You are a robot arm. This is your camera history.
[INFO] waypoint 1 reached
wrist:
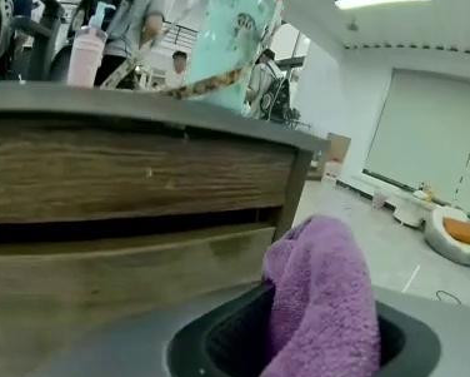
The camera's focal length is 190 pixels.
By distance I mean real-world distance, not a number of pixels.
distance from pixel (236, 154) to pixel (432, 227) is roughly 2.6 m
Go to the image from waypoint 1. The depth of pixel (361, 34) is 2.2 m.
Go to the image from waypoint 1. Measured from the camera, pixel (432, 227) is 1.4 m away.
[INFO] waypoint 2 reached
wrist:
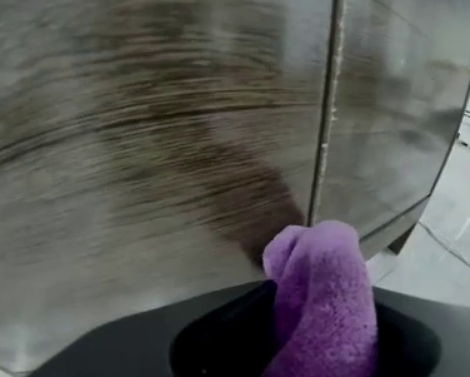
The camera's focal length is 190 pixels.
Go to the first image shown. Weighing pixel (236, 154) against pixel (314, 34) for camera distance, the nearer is pixel (236, 154).
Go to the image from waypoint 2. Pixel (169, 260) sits 0.1 m from the camera.
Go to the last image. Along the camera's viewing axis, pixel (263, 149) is 0.1 m out.
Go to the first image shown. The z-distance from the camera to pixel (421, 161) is 2.0 m.
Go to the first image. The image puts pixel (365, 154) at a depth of 2.8 m.
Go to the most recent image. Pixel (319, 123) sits 0.1 m from the camera.
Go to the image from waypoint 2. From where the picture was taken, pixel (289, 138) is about 0.1 m away.
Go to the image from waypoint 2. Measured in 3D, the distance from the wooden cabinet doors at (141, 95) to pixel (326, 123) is 0.1 m.
